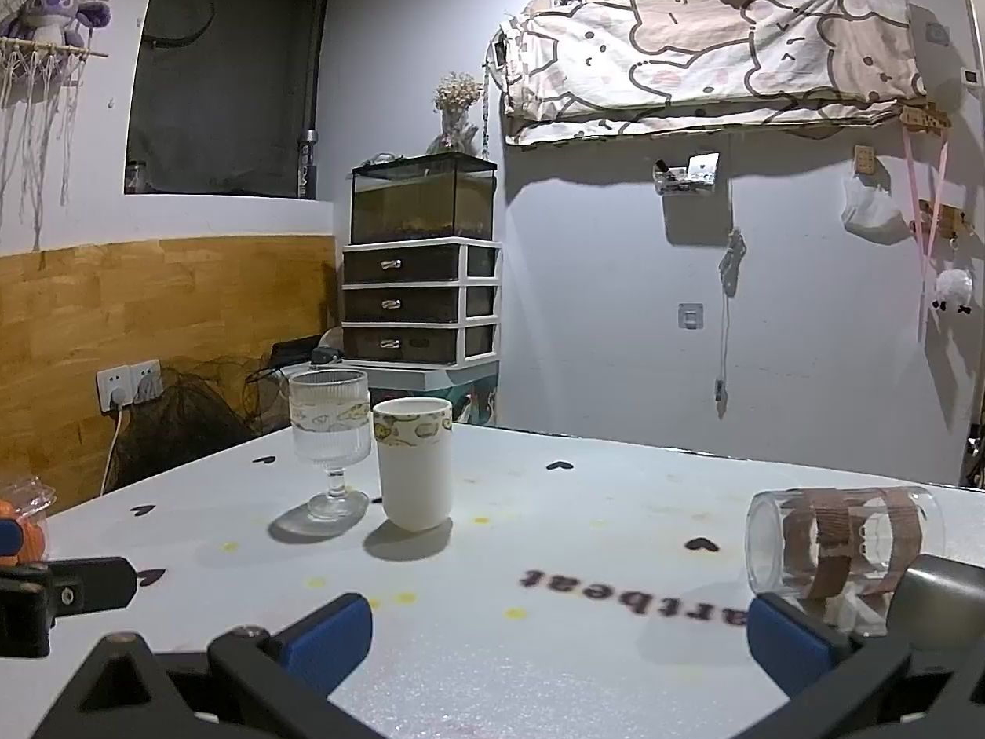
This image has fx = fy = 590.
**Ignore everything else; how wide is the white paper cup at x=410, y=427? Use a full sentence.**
The estimated width of the white paper cup at x=410, y=427 is 0.058 m.

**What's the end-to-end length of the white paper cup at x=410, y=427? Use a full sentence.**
Taking its longest dimension, the white paper cup at x=410, y=427 measures about 0.110 m.

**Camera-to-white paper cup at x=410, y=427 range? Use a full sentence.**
The z-distance from the camera to the white paper cup at x=410, y=427 is 0.428 m.

